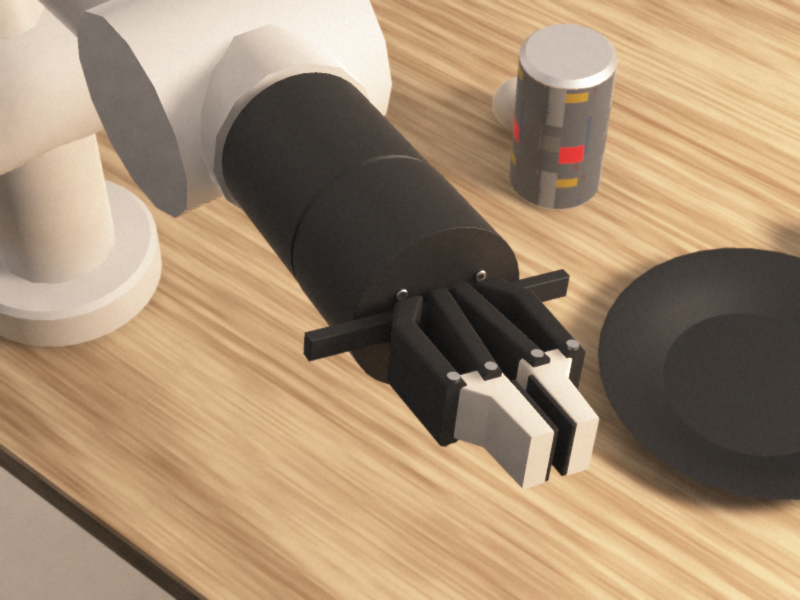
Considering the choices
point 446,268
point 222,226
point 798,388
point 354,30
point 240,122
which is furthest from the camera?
point 222,226

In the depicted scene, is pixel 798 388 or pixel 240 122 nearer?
pixel 240 122

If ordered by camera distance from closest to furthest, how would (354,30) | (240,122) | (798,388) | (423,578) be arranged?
(240,122) → (354,30) → (423,578) → (798,388)

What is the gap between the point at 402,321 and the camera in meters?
0.551

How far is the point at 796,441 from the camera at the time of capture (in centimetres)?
95.8

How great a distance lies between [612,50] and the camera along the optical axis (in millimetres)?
1024

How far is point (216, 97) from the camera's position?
2.149ft

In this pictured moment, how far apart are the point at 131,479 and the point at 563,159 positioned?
0.364m

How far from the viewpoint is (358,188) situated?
58.4 cm

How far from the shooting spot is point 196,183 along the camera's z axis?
2.224 ft

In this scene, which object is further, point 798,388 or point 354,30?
point 798,388

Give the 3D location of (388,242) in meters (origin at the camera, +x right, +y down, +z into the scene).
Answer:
(-0.004, -0.021, 0.561)

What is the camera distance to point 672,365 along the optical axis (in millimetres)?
997

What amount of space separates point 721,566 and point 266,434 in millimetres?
290

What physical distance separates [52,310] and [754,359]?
458 millimetres

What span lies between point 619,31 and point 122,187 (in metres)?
0.427

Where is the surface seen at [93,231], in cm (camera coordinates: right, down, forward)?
(-19.8, -4.4, 98.9)

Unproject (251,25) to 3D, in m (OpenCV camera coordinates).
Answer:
(-0.065, -0.121, 0.673)

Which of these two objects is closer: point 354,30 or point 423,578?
point 354,30

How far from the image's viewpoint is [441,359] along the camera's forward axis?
53.5 cm

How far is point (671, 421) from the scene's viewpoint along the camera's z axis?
96.3cm

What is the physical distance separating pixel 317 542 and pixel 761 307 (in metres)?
0.344

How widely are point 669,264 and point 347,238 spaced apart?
1.647ft
